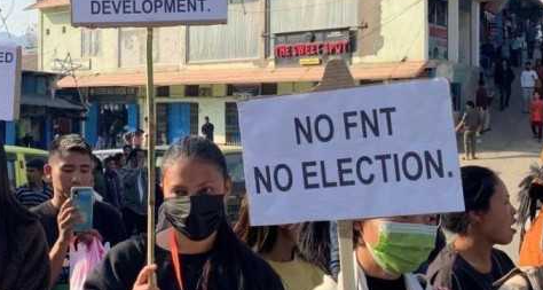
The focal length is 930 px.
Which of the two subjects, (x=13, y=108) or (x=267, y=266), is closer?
(x=267, y=266)

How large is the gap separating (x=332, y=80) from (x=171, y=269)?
1.08m

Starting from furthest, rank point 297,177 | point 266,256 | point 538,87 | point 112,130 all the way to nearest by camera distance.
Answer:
point 112,130, point 538,87, point 266,256, point 297,177

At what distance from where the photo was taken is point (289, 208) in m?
2.42

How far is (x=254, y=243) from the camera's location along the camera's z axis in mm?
3885

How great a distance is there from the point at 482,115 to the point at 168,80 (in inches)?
444

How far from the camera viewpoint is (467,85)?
28983 mm

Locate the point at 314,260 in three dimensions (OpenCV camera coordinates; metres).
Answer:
(0.13, 0.35, 2.82)

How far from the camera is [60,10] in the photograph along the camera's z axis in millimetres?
36987

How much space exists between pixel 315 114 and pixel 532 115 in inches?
937

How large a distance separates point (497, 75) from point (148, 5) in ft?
90.4

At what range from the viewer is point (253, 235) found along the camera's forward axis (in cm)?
392

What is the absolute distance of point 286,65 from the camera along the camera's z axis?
29062 mm

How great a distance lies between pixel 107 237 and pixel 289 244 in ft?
3.54

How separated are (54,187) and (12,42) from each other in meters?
1.00

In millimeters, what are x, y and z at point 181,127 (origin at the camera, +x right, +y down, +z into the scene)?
(-3131, -603, 32440)

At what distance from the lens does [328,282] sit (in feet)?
8.25

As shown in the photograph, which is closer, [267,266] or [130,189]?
[267,266]

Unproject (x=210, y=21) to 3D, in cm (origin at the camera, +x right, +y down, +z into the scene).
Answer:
(-27, -54, 407)

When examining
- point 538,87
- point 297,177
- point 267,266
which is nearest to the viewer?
point 297,177

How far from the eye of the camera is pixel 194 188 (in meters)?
3.23

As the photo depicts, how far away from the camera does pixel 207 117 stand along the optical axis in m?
31.4

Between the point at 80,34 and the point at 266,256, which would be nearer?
the point at 266,256
